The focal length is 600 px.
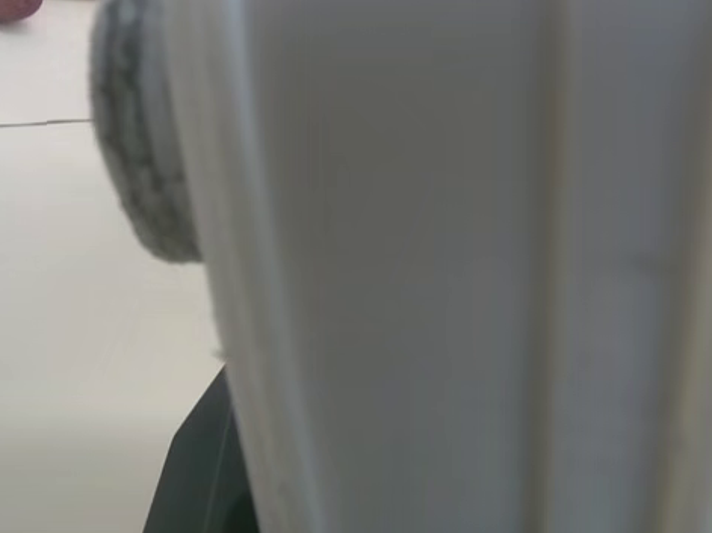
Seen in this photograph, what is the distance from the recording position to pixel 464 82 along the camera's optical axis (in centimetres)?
5.1

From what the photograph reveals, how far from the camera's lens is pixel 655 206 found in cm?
5.3

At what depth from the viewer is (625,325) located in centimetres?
5.6

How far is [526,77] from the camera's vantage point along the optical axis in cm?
5.1

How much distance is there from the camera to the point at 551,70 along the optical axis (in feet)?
0.165

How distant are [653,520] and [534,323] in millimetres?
25

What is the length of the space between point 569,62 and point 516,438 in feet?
0.115

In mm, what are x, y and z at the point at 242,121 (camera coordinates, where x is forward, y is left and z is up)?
(53, 10, 13)

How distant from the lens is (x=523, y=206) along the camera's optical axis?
53 millimetres

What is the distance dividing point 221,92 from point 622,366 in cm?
4.5

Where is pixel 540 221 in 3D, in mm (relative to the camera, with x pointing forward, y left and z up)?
(53, -16, 4)

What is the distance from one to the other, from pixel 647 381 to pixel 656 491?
1.2 centimetres

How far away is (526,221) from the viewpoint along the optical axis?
5.3 centimetres

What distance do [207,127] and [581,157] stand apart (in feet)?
0.109

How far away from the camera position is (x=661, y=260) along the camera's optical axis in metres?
0.054

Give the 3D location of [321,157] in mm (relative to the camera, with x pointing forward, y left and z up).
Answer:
(54, 3, 10)

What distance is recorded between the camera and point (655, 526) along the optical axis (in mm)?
61

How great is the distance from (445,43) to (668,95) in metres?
0.020
